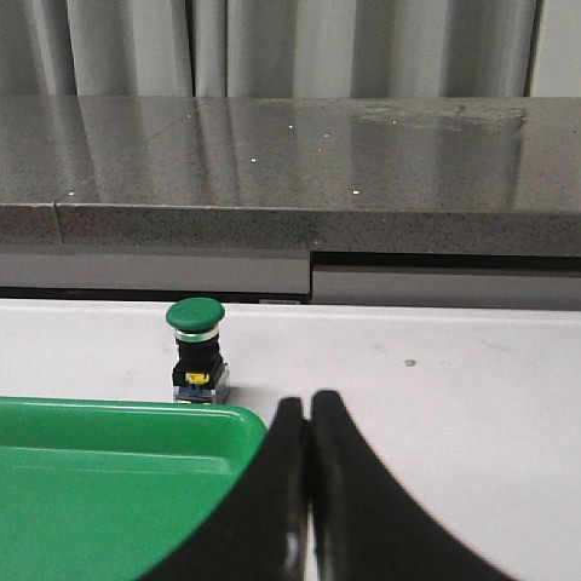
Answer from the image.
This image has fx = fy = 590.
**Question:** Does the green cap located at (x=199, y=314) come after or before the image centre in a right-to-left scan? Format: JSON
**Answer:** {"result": "after"}

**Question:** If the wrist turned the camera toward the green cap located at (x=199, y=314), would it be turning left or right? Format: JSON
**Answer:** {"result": "left"}

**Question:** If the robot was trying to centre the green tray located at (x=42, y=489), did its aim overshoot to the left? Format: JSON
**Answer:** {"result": "no"}

